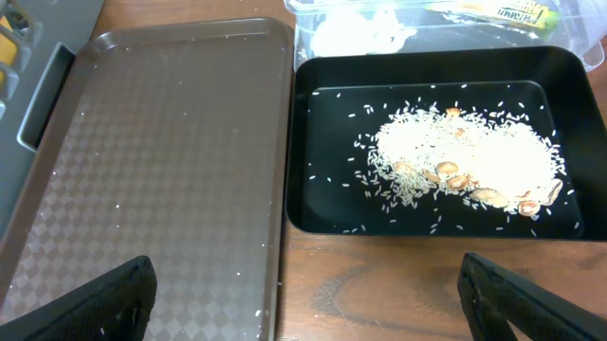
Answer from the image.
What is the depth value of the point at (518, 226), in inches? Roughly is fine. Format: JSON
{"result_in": 11}

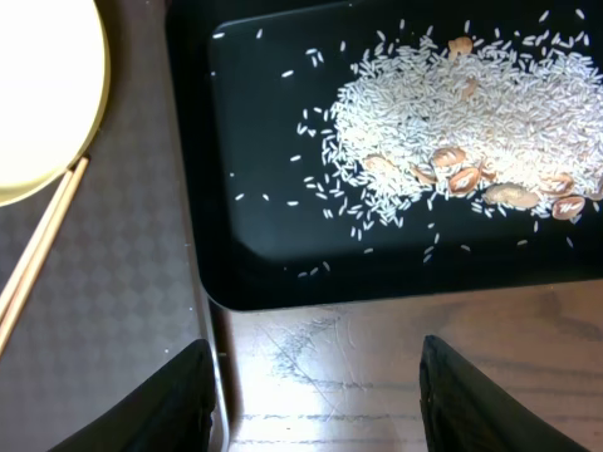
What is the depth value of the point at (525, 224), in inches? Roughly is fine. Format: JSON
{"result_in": 10}

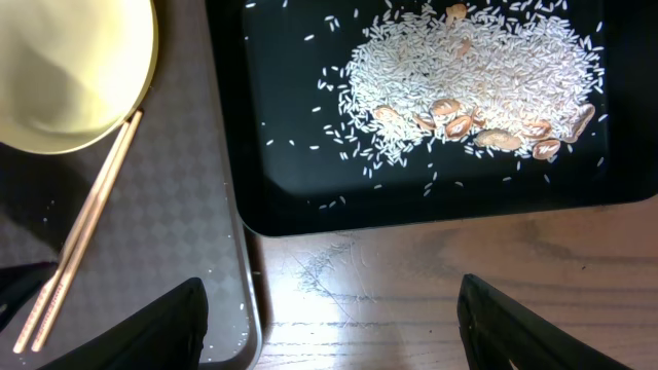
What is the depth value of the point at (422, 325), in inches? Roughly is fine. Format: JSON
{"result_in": 10}

